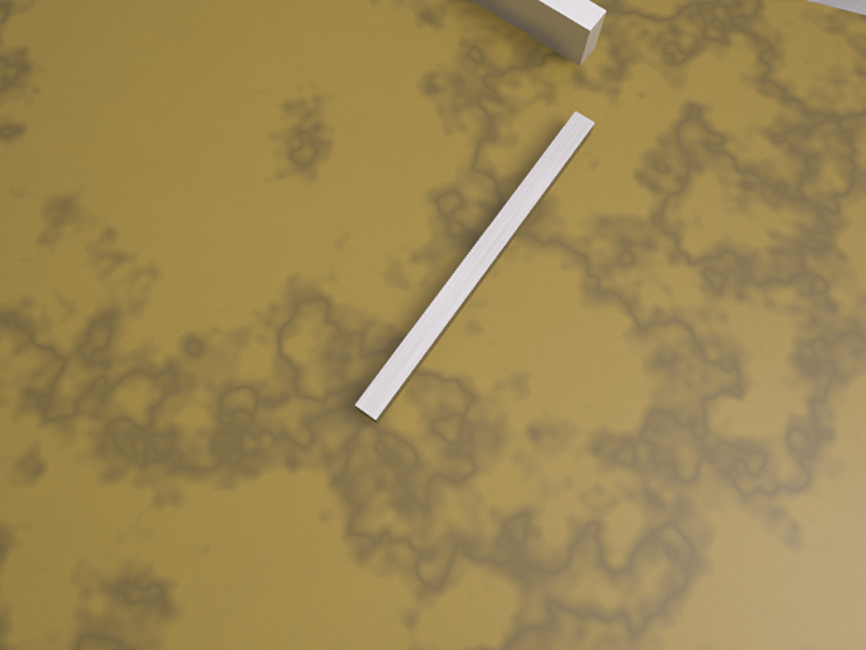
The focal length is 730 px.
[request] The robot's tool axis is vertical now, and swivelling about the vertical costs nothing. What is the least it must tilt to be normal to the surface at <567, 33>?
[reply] 90 deg
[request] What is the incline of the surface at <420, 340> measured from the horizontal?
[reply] 0 deg
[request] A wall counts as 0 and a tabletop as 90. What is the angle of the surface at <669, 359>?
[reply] 90 deg
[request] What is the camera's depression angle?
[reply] 73 deg
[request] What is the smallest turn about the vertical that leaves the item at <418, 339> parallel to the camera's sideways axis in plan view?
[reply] 55 deg
